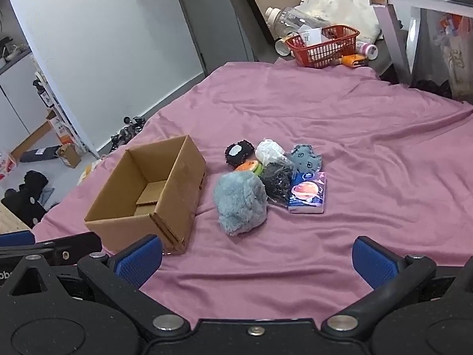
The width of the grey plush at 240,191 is 0.072 m.
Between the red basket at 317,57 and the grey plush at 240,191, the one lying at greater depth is the red basket.
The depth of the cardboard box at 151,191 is 0.571 m.
